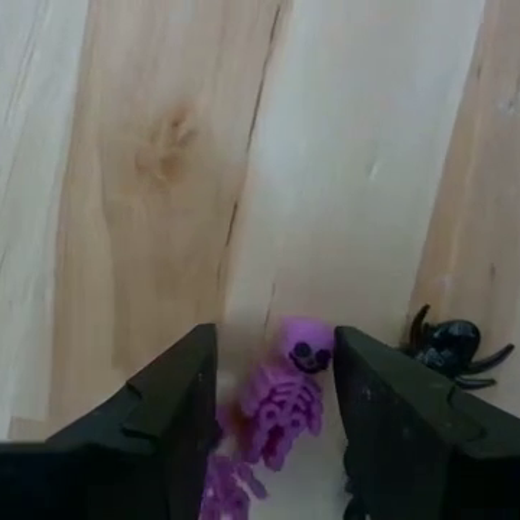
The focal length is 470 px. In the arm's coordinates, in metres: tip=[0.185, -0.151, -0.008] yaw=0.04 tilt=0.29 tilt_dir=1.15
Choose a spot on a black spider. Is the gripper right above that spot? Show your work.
Black spider: pixel (442, 345)
Going straight down, the gripper lands at: (276, 345)
Offset right in the picture ≈ 0.041 m
Offset up in the picture ≈ -0.002 m
Picture right, in the arm's axes = (cos(yaw), sin(yaw)) = (cos(0.04), sin(0.04)) = (0.999, 0.040)
Picture up, in the arm's axes = (-sin(yaw), cos(yaw)) = (-0.040, 0.999)
Move = offset right × picture right + offset up × picture up = 0.041 × (0.999, 0.040) + (-0.002) × (-0.040, 0.999) = (0.041, 0.000) m
Target = tip + move = (0.185, -0.151) + (0.041, 0.000) = (0.226, -0.151) m
Distance to move = √(0.041² + 0.000²) = 0.041 m
Lined up (within 0.02 m)? 0.041 ≥ 0.02, so no
